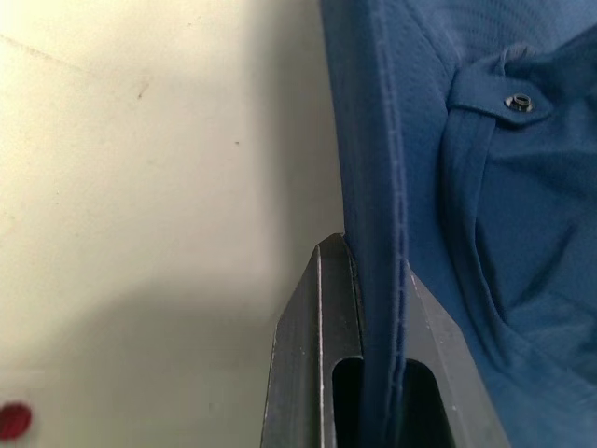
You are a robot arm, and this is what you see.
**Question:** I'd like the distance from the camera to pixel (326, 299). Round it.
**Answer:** 7 cm

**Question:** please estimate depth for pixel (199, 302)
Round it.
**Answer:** 10 cm

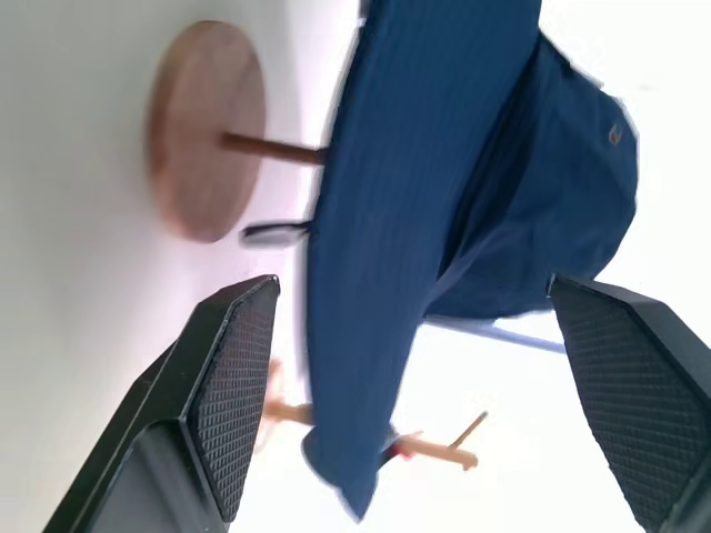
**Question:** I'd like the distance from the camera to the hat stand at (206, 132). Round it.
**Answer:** 26 cm

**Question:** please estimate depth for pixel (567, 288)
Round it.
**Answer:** 10 cm

